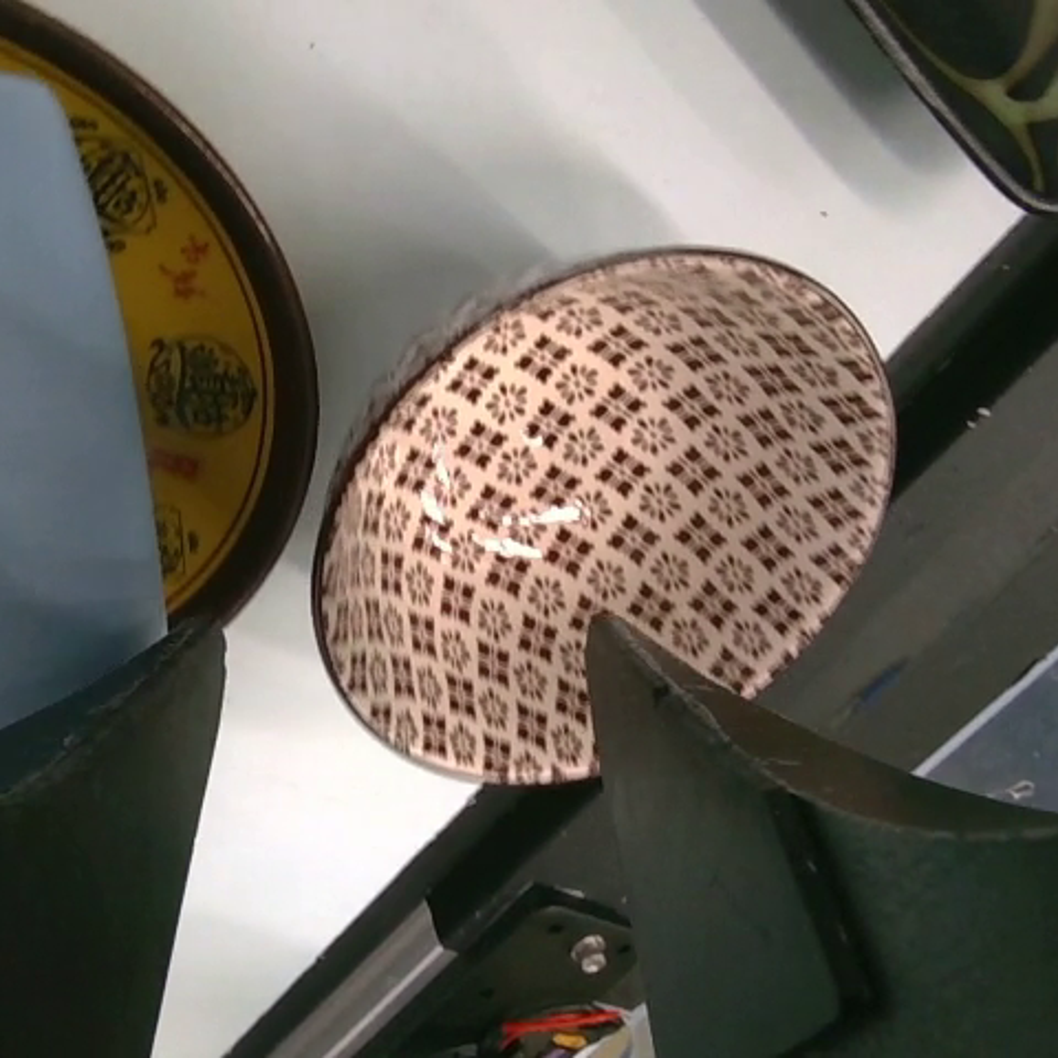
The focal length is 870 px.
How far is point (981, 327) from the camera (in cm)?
24.4
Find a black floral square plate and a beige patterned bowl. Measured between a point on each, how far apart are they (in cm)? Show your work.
Black floral square plate: at (1010, 71), depth ≈ 17.4 cm
Beige patterned bowl: at (653, 439), depth ≈ 20.4 cm
Offset across the image ≈ 9.6 cm
Depth offset = 20.4 - 17.4 = 3.0 cm
Total distance = √(offset across the image² + depth offset²) = √(9.6² + 3.0²) = 10.1 cm
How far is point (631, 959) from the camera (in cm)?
34.3
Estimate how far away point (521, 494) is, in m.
0.21
